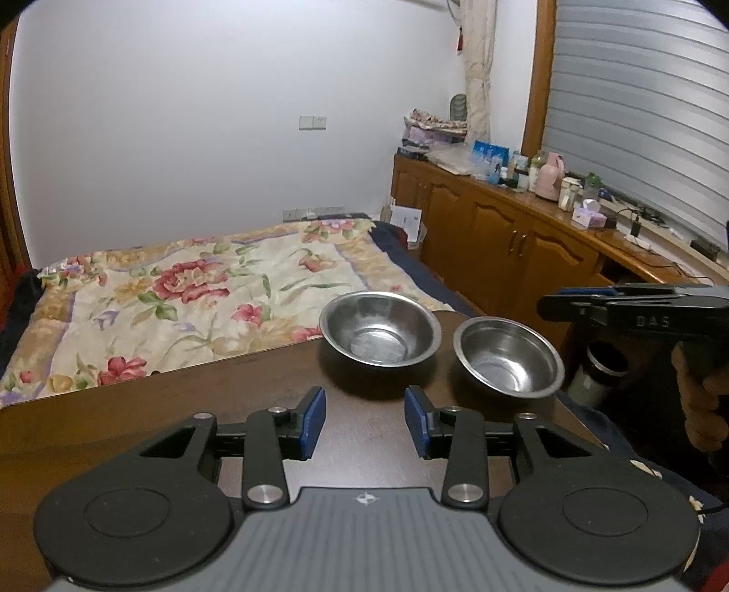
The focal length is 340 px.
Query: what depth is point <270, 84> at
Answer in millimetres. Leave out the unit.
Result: 1550
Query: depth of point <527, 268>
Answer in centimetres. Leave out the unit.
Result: 135
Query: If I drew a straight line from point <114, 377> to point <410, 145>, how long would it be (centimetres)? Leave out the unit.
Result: 207
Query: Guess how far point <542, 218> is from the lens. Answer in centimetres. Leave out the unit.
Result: 123
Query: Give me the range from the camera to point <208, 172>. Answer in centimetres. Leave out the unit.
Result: 169
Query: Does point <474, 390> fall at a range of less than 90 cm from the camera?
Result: yes
